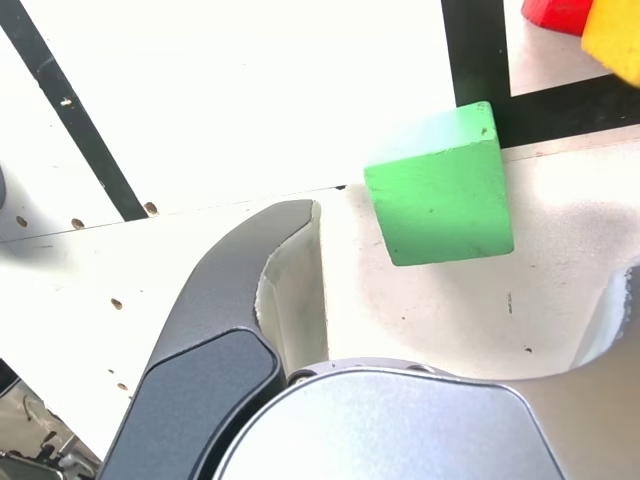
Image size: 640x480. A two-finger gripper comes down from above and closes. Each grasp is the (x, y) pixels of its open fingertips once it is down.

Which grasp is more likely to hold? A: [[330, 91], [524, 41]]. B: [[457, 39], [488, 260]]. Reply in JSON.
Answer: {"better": "B", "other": "slips"}

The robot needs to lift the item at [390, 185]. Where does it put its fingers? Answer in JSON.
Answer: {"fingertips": [[363, 188], [536, 152]]}

